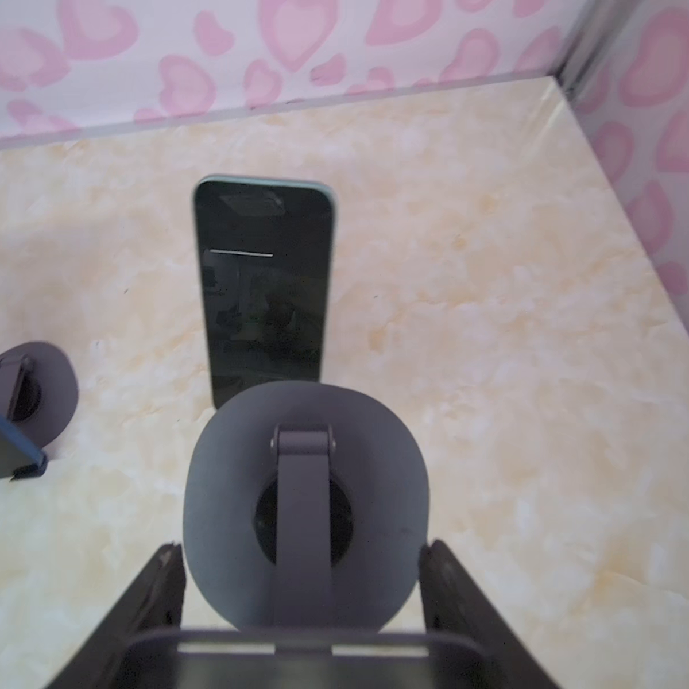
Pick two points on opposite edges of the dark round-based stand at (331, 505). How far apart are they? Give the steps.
Real span: about 8.3 cm
Edges: (184, 505), (428, 505)
Span in the image = 428 - 184 = 244 px
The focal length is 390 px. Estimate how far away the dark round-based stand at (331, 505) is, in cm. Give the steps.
Depth = focal length * real span / span in the image = 390 * 8.3 / 244 = 13.3 cm
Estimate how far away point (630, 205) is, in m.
0.394
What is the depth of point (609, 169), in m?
0.411
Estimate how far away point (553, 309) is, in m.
0.309
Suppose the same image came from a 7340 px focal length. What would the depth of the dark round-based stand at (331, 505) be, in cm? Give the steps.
Depth = focal length * real span / span in the image = 7340 * 8.3 / 244 = 249.7 cm
